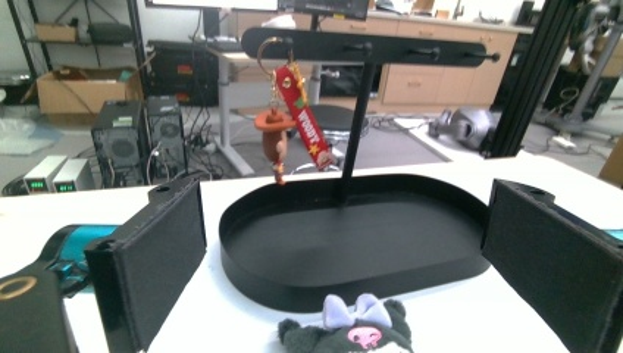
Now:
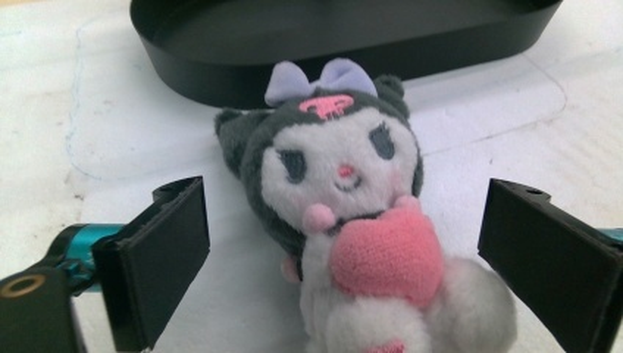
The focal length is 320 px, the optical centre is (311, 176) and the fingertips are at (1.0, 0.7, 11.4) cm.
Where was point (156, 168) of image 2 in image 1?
out of view
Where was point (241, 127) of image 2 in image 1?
[304, 339]
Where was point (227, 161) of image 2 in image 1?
out of view
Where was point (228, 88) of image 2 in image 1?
[284, 299]
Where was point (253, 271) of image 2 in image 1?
out of view
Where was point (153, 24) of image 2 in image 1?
[223, 232]
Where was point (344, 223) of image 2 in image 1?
out of view
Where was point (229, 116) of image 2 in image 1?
[291, 326]
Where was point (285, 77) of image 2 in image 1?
[336, 311]
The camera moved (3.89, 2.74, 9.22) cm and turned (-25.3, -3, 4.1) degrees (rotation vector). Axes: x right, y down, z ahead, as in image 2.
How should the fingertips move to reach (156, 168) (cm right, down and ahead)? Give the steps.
Match in image 1: out of view, so can't triangulate
Depth by eye ≈ 15.6 cm
Right of the camera = (x − centre x) × depth / focal length = (156 − 311) × 15.6 / 320 = -7.6 cm
Down from the camera = (y − centre y) × depth / focal length = (168 − 176) × 15.6 / 320 = -0.4 cm
From the fingertips = (right, down, depth) − fingertips = (-7.6, -0.4, 15.6) − (1.0, 0.7, 11.4) = (-8.6, -1.1, 4.2) cm
If I closed now, would that point be between the fingertips? no
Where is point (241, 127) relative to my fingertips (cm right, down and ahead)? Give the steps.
Match in image 1: (304, 339)
Lens distortion: small
Without the rotation = (304, 339) rotated by (25.3, 3, -4.1) degrees = (327, 185)
Disparity in x = 327 − 241 = 86 px
Pixels from centre = 327 − 311 = 16 px
Depth = (focal length × move right − pixels from centre × move ahead) / disparity = (320 × 3.89 − 16 × 9.22) / 86 = (1244.8 − 147.52) / 86 = 1097.28 / 86 = 12.8 cm
Right of the camera = (x − centre x) × depth / focal length = (241 − 311) × 12.8 / 320 = -2.8 cm
Down from the camera = (y − centre y) × depth / focal length = (127 − 176) × 12.8 / 320 = -2.0 cm
From the fingertips = (right, down, depth) − fingertips = (-2.8, -2.0, 12.8) − (1.0, 0.7, 11.4) = (-3.8, -2.7, 1.4) cm
If I closed now, would that point be between the fingertips? no
